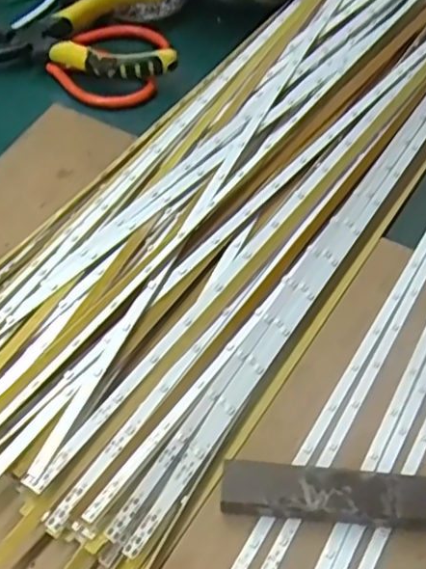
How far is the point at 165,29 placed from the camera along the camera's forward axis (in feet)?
1.499

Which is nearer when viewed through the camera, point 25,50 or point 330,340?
point 330,340

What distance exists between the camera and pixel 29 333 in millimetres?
282

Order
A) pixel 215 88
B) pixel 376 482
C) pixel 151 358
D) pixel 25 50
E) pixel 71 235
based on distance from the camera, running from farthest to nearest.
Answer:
1. pixel 25 50
2. pixel 215 88
3. pixel 71 235
4. pixel 151 358
5. pixel 376 482

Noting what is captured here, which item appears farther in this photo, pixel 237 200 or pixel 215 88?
pixel 215 88

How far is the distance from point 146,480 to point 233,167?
0.557ft

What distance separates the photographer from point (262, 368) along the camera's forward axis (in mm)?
293

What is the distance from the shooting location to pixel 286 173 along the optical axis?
0.342 m

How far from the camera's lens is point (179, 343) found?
0.290 metres

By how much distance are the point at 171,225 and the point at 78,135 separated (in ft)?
0.384

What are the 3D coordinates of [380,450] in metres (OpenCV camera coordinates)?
(0.079, 0.078, 0.282)

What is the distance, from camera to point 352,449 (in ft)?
0.935

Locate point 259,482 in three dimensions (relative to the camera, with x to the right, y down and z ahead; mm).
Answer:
(20, 85, 257)

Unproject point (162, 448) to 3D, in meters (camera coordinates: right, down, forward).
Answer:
(-0.022, 0.072, 0.263)

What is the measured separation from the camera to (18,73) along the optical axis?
0.428m

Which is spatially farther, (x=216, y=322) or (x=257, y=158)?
(x=257, y=158)

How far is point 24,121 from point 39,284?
15.5 centimetres

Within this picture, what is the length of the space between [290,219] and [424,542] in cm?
17.3

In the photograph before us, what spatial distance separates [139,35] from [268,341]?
10.05 inches

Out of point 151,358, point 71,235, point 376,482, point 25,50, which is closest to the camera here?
point 376,482

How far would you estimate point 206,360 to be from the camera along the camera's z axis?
290mm

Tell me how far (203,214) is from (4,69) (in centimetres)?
20.9

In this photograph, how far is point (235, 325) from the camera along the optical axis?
302 millimetres
